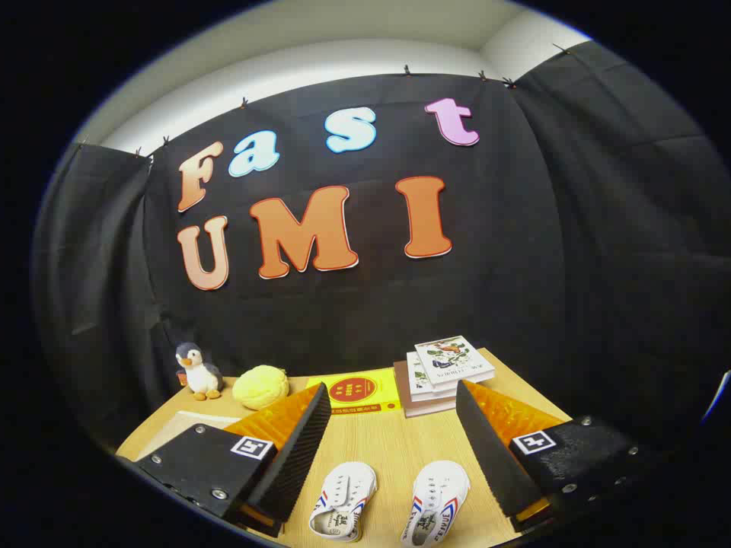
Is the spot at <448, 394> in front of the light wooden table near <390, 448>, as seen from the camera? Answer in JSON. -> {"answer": false}
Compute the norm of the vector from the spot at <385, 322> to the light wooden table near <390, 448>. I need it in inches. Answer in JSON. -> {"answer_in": 20.5}
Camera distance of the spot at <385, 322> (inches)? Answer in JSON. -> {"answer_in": 33.2}
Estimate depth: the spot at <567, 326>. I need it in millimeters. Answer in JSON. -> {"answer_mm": 795}
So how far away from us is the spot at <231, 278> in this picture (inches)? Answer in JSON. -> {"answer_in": 34.1}
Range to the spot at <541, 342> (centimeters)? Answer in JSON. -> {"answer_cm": 81.3}
